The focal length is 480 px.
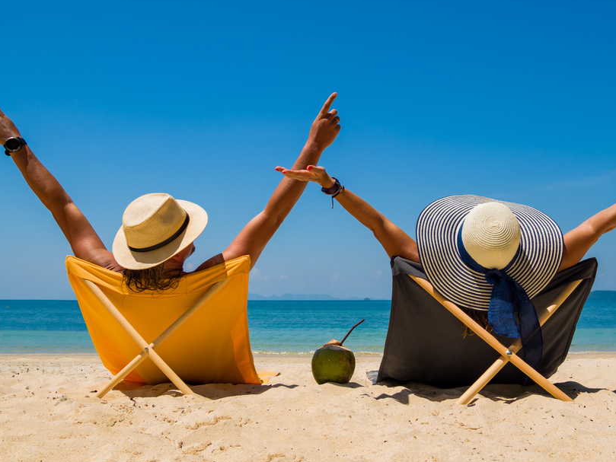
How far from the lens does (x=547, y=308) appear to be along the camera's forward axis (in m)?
3.23

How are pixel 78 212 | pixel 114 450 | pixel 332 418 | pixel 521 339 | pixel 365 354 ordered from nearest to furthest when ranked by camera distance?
pixel 114 450 < pixel 332 418 < pixel 521 339 < pixel 78 212 < pixel 365 354

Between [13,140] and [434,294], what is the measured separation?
323cm

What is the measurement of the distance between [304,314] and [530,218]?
102 ft

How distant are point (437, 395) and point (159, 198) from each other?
7.67 ft

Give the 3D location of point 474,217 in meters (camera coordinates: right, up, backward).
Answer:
(1.07, 0.09, -3.04)

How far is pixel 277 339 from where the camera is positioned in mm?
13128

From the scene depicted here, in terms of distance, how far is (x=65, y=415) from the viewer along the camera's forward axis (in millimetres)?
2571

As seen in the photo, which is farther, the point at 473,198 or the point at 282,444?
the point at 473,198

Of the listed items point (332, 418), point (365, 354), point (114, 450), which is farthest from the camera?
point (365, 354)

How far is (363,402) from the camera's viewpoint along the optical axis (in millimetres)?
2937

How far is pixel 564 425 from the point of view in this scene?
2.39m

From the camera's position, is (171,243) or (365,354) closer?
(171,243)

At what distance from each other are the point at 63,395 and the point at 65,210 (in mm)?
1319

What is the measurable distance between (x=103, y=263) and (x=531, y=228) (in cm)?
297

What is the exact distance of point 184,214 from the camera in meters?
3.38

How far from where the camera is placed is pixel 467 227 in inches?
120

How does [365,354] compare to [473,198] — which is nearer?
[473,198]

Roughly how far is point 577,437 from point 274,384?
2206 millimetres

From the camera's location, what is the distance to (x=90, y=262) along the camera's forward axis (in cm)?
346

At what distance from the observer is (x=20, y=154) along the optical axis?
3647mm

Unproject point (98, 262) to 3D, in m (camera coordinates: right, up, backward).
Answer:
(-1.48, -0.22, -3.50)

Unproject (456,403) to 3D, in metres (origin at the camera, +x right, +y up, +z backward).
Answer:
(0.92, -1.07, -2.98)
